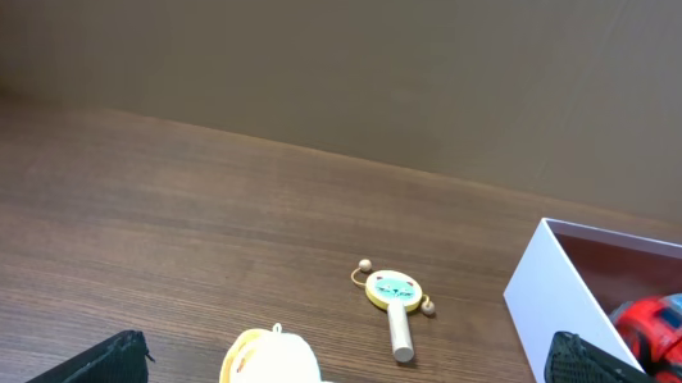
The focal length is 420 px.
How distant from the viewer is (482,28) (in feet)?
1.73

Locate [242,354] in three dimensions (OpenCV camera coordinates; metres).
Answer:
(-0.057, 0.095, 0.241)

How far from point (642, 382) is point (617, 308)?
15.13 inches

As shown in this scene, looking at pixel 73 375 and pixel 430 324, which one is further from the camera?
pixel 430 324

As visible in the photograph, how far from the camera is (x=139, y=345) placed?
9.3 cm

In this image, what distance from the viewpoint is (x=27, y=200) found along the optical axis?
39.6 centimetres

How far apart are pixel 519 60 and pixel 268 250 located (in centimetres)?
40.5

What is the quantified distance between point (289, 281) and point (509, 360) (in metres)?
0.19

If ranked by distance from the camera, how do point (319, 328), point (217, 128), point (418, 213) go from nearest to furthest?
1. point (319, 328)
2. point (418, 213)
3. point (217, 128)

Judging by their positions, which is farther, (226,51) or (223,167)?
(226,51)

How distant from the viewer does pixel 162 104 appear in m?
0.62

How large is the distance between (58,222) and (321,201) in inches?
10.22

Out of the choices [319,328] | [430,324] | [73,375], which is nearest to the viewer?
[73,375]

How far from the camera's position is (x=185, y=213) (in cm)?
42.5

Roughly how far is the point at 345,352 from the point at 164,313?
13.7 centimetres

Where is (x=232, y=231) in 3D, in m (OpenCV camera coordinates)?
(-0.107, 0.039, 0.412)

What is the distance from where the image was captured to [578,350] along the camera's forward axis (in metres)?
0.08

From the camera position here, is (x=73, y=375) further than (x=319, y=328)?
No

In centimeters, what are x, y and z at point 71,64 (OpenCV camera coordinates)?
(-38.2, -18.0, 60.0)

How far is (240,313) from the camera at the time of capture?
0.32 metres

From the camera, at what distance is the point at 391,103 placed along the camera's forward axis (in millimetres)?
584

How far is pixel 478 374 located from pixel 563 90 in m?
0.42

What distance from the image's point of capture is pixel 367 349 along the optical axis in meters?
0.31
